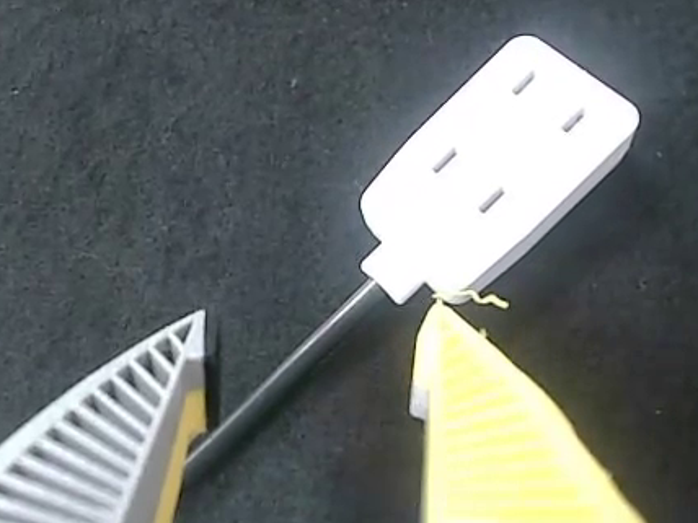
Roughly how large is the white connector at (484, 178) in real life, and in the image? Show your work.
Actual size ≈ 5.6 cm
Opposite edges: (377, 282), (590, 76)
Size in the image = √((590 - 377)² + (282 - 76)²) = 296 px
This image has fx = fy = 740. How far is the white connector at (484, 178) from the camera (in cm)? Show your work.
Distance from the camera = focal length × actual size / size in the image = 740 × 5.6 / 296 = 14.0 cm
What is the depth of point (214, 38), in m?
0.19
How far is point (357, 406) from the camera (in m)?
0.15
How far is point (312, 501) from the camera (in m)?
0.15
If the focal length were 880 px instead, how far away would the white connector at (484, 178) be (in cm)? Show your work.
Distance from the camera = focal length × actual size / size in the image = 880 × 5.6 / 296 = 16.6 cm
